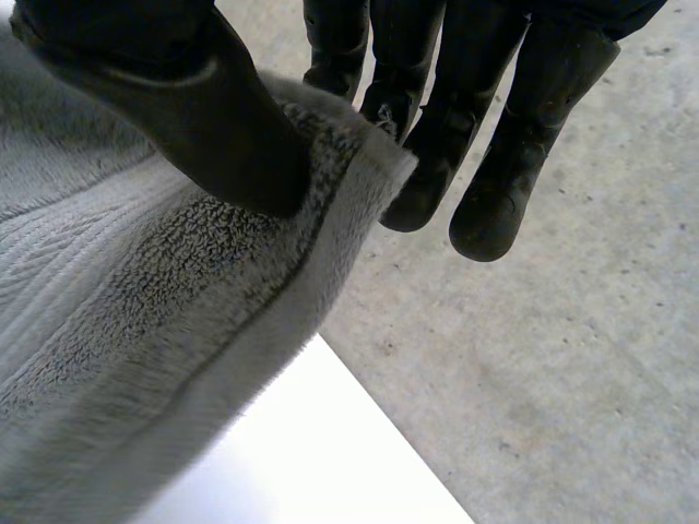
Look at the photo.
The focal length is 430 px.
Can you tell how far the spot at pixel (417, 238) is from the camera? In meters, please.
0.620 m.

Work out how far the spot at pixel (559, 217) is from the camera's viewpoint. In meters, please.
0.540 m.

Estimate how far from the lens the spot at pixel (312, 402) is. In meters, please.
0.548 m.

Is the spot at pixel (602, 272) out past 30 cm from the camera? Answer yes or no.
Yes.

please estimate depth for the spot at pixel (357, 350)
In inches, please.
26.1 in.

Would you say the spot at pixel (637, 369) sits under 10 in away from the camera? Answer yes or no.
No.

